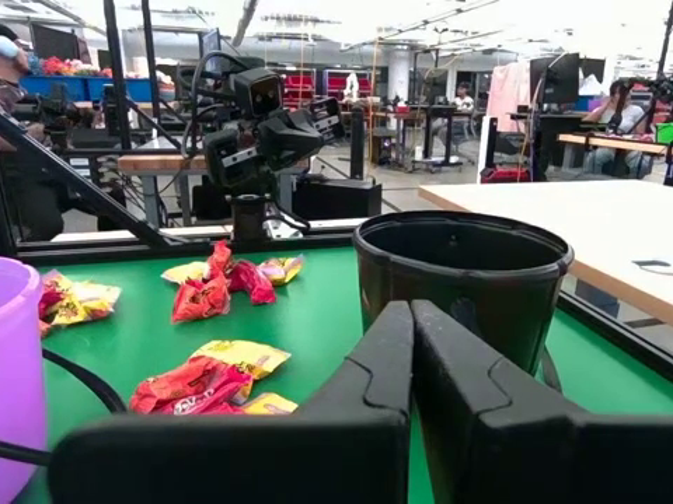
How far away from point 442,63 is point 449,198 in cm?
453.7

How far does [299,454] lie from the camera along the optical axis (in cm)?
3.5

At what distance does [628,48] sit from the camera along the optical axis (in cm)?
425.1

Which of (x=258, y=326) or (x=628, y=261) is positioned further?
(x=628, y=261)

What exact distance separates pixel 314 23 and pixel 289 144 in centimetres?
468.2

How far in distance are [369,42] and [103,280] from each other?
480.9 centimetres

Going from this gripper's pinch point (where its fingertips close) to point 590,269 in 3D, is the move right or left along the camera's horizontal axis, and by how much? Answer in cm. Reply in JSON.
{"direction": "right", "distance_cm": 34.3}

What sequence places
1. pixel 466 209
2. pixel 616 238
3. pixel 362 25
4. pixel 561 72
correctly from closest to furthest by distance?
pixel 616 238
pixel 466 209
pixel 561 72
pixel 362 25

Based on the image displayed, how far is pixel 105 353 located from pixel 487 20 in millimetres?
5330

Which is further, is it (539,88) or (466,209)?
(539,88)

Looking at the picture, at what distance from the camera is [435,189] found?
114.0cm

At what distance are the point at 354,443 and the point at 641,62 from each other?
17.962 ft

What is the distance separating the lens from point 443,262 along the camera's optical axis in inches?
17.97

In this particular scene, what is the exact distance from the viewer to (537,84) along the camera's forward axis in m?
3.615

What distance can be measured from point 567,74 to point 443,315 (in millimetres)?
4155

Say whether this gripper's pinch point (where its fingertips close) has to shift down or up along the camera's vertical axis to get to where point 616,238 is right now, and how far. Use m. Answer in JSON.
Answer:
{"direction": "up", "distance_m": 0.041}

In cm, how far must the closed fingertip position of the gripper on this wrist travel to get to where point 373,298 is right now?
24.1

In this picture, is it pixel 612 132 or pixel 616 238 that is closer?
pixel 616 238

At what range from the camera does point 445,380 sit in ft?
0.235

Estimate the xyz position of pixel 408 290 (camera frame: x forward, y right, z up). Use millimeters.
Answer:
(315, 51, -27)

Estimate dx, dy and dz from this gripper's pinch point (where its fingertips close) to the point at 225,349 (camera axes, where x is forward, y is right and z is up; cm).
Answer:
(32.1, -12.0, -7.3)

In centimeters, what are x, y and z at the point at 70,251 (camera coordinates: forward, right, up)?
(71.2, -40.2, 0.1)

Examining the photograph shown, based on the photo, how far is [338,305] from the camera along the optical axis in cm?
55.9

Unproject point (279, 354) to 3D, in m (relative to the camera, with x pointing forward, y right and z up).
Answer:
(0.429, -0.052, -0.096)

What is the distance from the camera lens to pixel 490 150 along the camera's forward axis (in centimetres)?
424.2

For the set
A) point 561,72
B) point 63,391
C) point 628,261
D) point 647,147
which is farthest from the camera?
point 561,72

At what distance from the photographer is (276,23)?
461.0 centimetres
